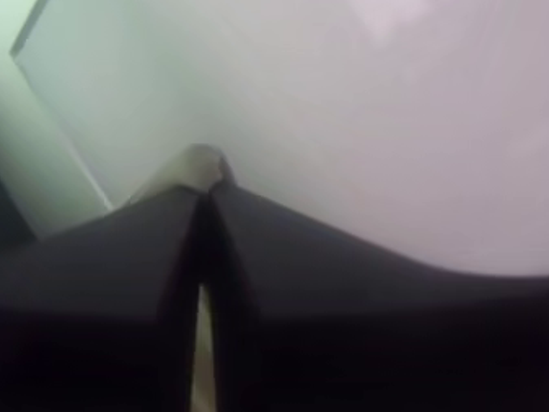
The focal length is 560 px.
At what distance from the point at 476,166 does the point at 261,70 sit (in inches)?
15.95

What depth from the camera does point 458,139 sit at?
0.855m

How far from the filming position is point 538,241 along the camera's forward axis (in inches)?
35.09

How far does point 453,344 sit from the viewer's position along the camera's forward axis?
0.142 feet

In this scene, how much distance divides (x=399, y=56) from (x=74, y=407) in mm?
842

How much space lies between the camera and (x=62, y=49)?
1192 mm

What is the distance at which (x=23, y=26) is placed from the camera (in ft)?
4.021

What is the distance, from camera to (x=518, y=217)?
0.886 m

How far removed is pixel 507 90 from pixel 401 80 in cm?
16.9

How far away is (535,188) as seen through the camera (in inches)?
33.13

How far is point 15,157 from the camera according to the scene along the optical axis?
5.162ft

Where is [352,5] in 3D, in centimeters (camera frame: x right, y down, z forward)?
(12.3, -29.9, 80.9)

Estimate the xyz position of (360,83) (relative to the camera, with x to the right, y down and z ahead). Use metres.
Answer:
(0.140, -0.192, 0.881)

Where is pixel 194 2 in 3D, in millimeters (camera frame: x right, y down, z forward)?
(-141, -361, 942)

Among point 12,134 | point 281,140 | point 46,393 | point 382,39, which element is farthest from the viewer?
point 12,134

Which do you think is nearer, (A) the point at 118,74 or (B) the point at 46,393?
(B) the point at 46,393

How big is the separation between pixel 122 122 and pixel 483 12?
0.812 metres

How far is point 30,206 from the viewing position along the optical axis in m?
1.684

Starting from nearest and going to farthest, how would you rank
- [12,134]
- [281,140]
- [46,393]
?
[46,393], [281,140], [12,134]

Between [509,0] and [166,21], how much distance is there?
2.039 ft

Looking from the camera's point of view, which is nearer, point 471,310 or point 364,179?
point 471,310

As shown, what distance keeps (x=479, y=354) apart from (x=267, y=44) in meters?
0.921

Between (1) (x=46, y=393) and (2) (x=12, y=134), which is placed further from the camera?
(2) (x=12, y=134)
